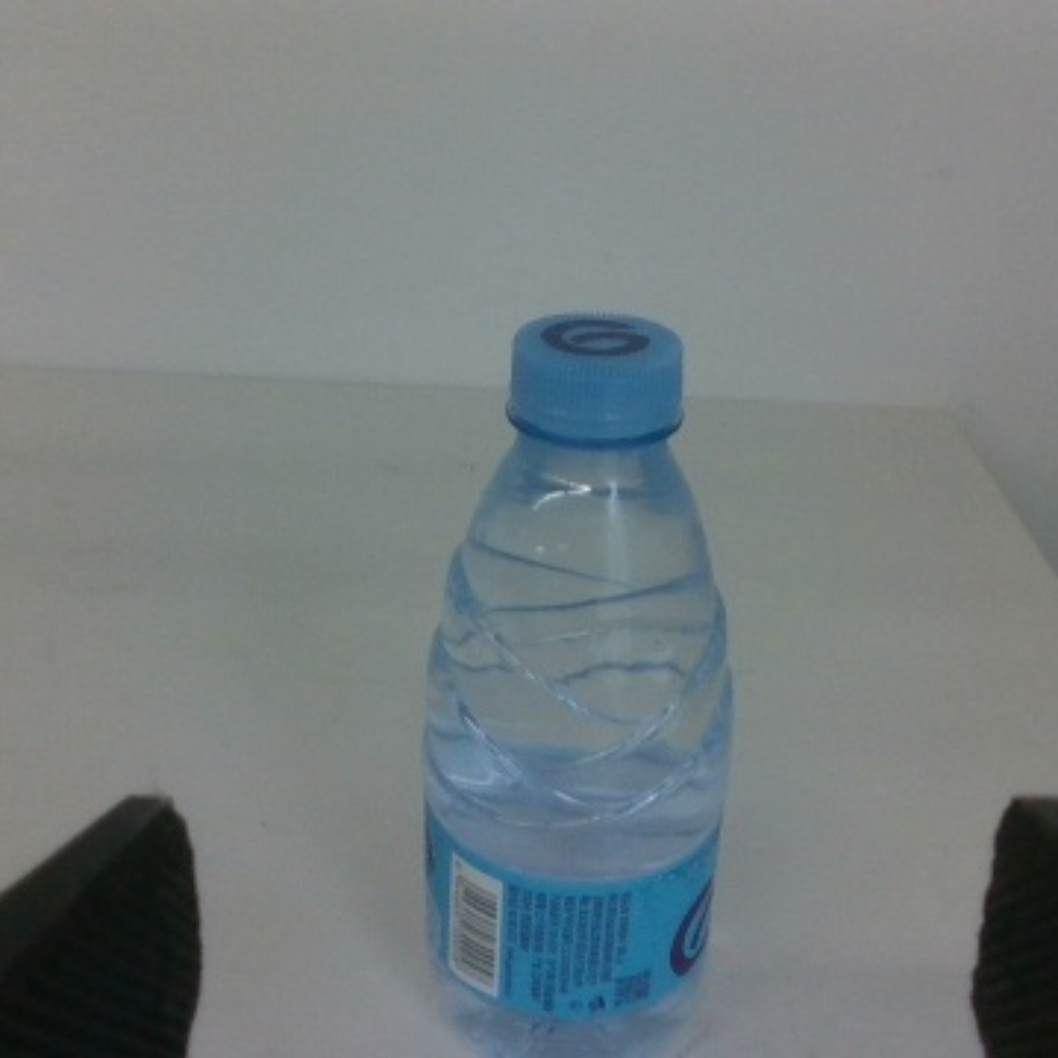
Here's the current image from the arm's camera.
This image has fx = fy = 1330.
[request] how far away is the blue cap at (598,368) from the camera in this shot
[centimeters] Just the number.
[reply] 23
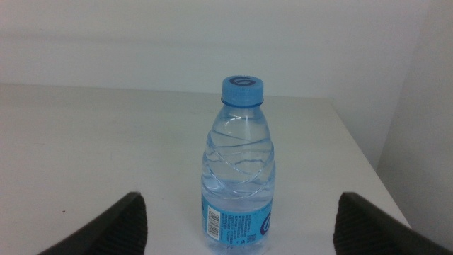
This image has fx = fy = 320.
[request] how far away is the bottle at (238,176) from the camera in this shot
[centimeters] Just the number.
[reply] 25
